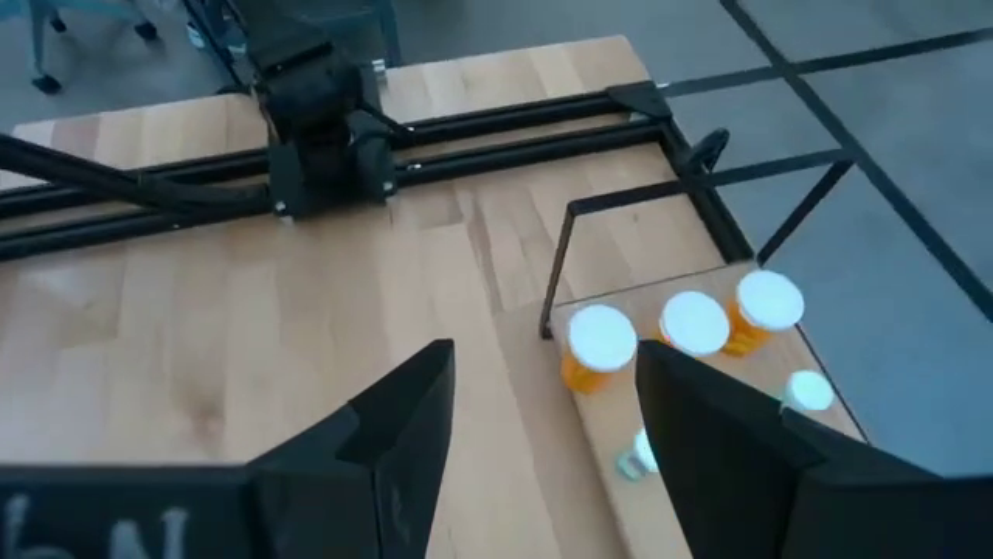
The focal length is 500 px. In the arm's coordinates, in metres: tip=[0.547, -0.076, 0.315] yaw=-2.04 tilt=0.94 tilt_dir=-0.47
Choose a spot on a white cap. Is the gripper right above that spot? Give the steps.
White cap: at (601, 331)
Where the gripper would land: (507, 529)
Offset right in the image ≈ 0.062 m
Offset up in the image ≈ 0.109 m
Image right, in the arm's axes = (cos(yaw), sin(yaw)) = (cos(-2.04), sin(-2.04)) = (-0.452, -0.892)
Image up, in the arm's axes = (-sin(yaw), cos(yaw)) = (0.892, -0.452)
Move = offset right * image right + offset up * image up = 0.062 * (-0.452, -0.892) + 0.109 * (0.892, -0.452) = (0.069, -0.105) m
Target = tip + move = (0.547, -0.076) + (0.069, -0.105) = (0.616, -0.181) m
Distance to move = sqrt(0.069^2 + (-0.105)^2) = 0.126 m
Lined up (within 0.02 m)? 0.126 >= 0.02, so no
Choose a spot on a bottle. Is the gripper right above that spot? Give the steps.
Bottle: at (767, 303)
Where the gripper would land: (507, 529)
Offset right in the image ≈ 0.182 m
Offset up in the image ≈ 0.130 m
Image right, in the arm's axes = (cos(yaw), sin(yaw)) = (cos(-2.04), sin(-2.04)) = (-0.452, -0.892)
Image up, in the arm's axes = (-sin(yaw), cos(yaw)) = (0.892, -0.452)
Move = offset right * image right + offset up * image up = 0.182 * (-0.452, -0.892) + 0.130 * (0.892, -0.452) = (0.034, -0.221) m
Target = tip + move = (0.547, -0.076) + (0.034, -0.221) = (0.581, -0.297) m
Distance to move = sqrt(0.034^2 + (-0.221)^2) = 0.224 m
Lined up (within 0.02 m)? 0.224 >= 0.02, so no
